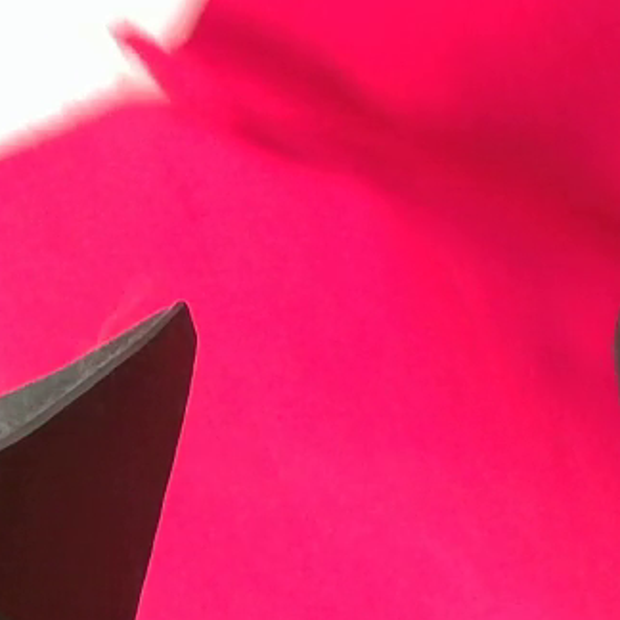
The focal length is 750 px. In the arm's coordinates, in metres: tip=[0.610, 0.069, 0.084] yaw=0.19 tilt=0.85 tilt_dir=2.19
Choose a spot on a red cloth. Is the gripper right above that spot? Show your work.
Red cloth: at (561, 41)
Spot straight below the gripper: (500, 275)
Error right in the picture ≈ 0.017 m
Error up in the picture ≈ 0.061 m
Picture right, in the arm's axes = (cos(yaw), sin(yaw)) = (cos(0.19), sin(0.19)) = (0.982, 0.189)
Picture up, in the arm's axes = (-sin(yaw), cos(yaw)) = (-0.189, 0.982)
Move = error right × picture right + error up × picture up = 0.017 × (0.982, 0.189) + 0.061 × (-0.189, 0.982) = (0.005, 0.063) m
Goal = tip + move = (0.610, 0.069) + (0.005, 0.063) = (0.615, 0.132) m
Length of the move = √(0.005² + 0.063²) = 0.063 m
Lined up (within 0.02 m)? 0.063 ≥ 0.02, so no
